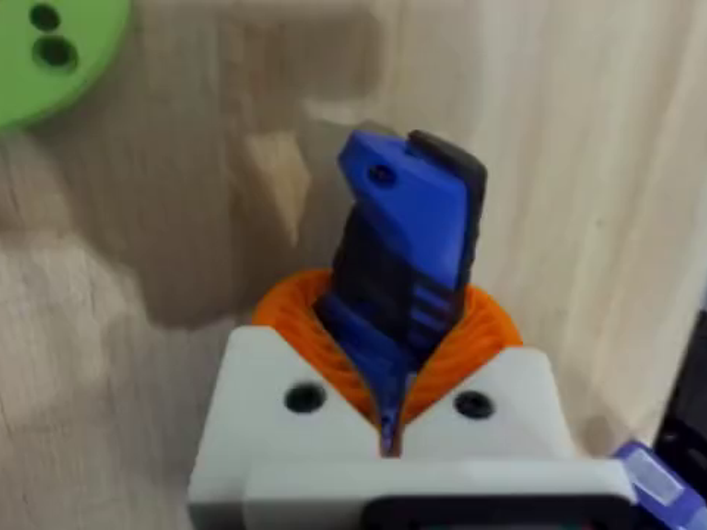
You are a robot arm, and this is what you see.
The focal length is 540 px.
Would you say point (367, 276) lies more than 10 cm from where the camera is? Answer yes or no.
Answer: yes
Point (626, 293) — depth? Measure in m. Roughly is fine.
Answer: 0.32 m
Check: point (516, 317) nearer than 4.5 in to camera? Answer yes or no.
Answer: no
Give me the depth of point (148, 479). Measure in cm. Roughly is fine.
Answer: 22 cm
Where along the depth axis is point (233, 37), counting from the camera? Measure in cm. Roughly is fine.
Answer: 17 cm
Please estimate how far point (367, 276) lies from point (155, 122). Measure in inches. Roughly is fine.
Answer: 3 in
